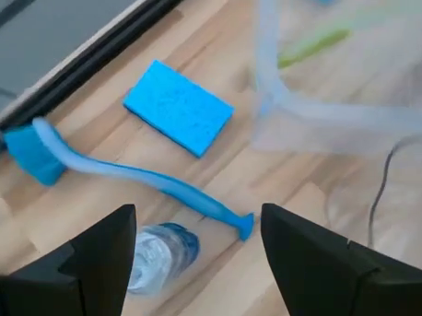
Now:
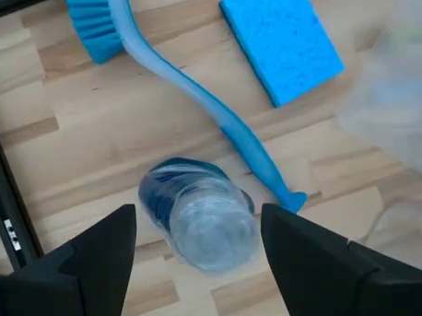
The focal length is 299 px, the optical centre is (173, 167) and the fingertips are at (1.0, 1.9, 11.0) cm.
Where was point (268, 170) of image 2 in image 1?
[216, 209]
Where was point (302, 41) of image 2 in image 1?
[194, 104]
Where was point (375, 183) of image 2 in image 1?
[308, 179]
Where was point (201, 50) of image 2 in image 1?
[124, 142]
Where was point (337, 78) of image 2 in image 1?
[234, 116]
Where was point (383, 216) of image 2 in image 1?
[330, 203]
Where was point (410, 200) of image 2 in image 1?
[343, 179]
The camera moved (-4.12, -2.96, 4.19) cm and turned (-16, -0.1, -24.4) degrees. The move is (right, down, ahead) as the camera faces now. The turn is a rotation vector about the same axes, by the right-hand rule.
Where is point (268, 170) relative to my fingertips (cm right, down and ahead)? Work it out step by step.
In image 1: (216, 209)
Lens distortion: small
Without the rotation = (216, 209) rotated by (16, 0.1, 24.4) degrees = (213, 142)
Parallax in x = 213 - 268 = -55 px
Pixels from centre = 213 - 173 = 40 px
Depth = (focal length · move right - pixels from centre · move ahead) / parallax = (299 · (-4.12) - 40 · 4.19) / (-55) = (-1231.88 - 167.6) / (-55) = -1399.48 / (-55) = 25.4 cm
Right of the camera = (x - centre x) · depth / focal length = (268 - 173) · 25.4 / 299 = 8.1 cm
Down from the camera = (y - centre y) · depth / focal length = (170 - 167) · 25.4 / 299 = 0.3 cm
Offset = (right, down, depth) - fingertips = (8.1, 0.3, 25.4) - (1.0, 1.9, 11.0) = (7.1, -1.6, 14.4) cm
Would the fingertips close on that exact spot? no
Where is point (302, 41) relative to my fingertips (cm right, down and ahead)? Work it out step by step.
In image 1: (194, 104)
Lens distortion: small
Without the rotation = (194, 104) rotated by (16, 0.1, 24.4) degrees = (242, 28)
Parallax in x = 242 - 302 = -60 px
Pixels from centre = 242 - 173 = 69 px
Depth = (focal length · move right - pixels from centre · move ahead) / parallax = (299 · (-4.12) - 69 · 4.19) / (-60) = (-1231.88 - 289.11) / (-60) = -1520.99 / (-60) = 25.3 cm
Right of the camera = (x - centre x) · depth / focal length = (302 - 173) · 25.3 / 299 = 10.9 cm
Down from the camera = (y - centre y) · depth / focal length = (41 - 167) · 25.3 / 299 = -10.7 cm
Offset = (right, down, depth) - fingertips = (10.9, -10.7, 25.3) - (1.0, 1.9, 11.0) = (9.9, -12.6, 14.3) cm
Would the fingertips close on that exact spot? no
